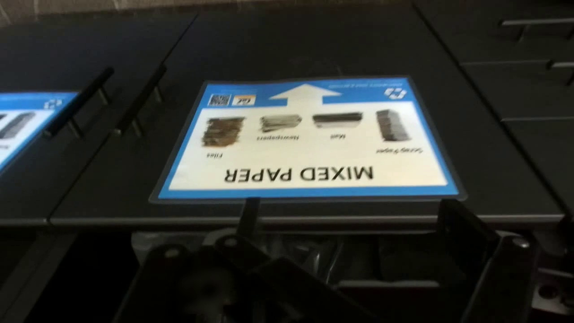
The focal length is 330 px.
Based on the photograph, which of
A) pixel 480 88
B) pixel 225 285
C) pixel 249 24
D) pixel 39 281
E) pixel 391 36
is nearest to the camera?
pixel 225 285

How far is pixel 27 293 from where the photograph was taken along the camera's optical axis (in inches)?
10.74

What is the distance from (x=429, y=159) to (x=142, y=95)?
1.066 ft

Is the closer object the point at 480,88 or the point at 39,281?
the point at 39,281

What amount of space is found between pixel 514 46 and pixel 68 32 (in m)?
0.81

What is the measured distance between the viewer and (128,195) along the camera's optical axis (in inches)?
12.47

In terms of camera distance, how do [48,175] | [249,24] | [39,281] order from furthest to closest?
[249,24]
[48,175]
[39,281]

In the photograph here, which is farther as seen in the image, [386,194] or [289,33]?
[289,33]

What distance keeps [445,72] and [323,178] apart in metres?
0.27

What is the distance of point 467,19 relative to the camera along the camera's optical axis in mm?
605

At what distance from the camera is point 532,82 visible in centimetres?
42.4

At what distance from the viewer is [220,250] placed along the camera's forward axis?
109 mm

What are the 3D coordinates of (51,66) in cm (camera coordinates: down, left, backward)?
(-15.9, 39.1, -54.3)

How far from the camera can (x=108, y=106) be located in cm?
44.0

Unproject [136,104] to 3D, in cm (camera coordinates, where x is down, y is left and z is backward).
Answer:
(-6.6, 17.3, -37.3)

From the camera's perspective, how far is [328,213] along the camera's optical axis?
28.8 centimetres

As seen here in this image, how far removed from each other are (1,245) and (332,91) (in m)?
0.39

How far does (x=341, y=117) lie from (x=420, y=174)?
0.393 ft

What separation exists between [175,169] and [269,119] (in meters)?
0.12

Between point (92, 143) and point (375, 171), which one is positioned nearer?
point (375, 171)

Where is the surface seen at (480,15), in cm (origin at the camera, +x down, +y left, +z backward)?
(-27.6, -35.9, -61.7)

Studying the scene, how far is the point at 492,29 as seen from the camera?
0.56m

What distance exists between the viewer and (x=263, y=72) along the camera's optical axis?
1.610 feet
